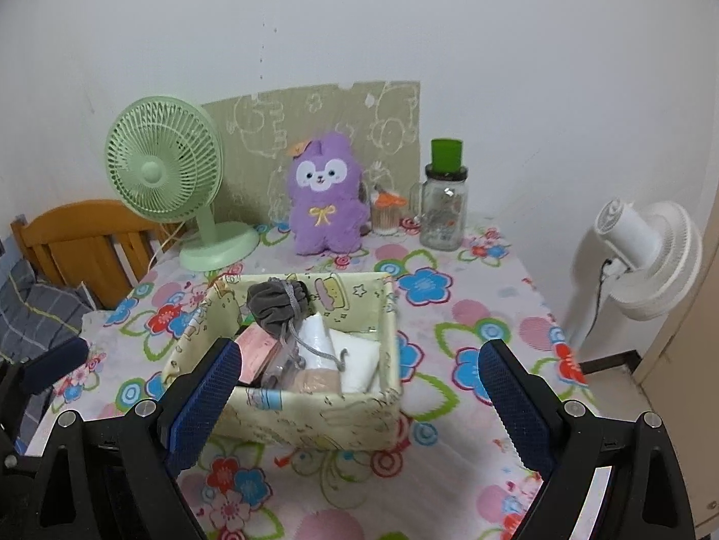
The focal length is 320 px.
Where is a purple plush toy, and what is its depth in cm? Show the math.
Location: (323, 199)
Endpoints: (289, 195), (359, 191)
Apparent span = sqrt((359 - 289)^2 + (195 - 191)^2) = 70 px
Actual span: about 12.4 cm
Depth = focal length * actual span / apparent span = 320 * 12.4 / 70 = 56.7 cm
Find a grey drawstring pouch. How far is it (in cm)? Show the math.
Location: (277, 308)
Endpoints: (257, 323), (301, 281)
Apparent span = sqrt((301 - 257)^2 + (323 - 281)^2) = 61 px
Actual span: about 6.1 cm
Depth = focal length * actual span / apparent span = 320 * 6.1 / 61 = 32.0 cm
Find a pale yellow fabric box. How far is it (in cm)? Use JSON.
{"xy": [310, 419], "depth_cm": 21.1}
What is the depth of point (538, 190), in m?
0.611
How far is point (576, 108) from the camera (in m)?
0.504
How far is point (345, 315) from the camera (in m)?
0.344
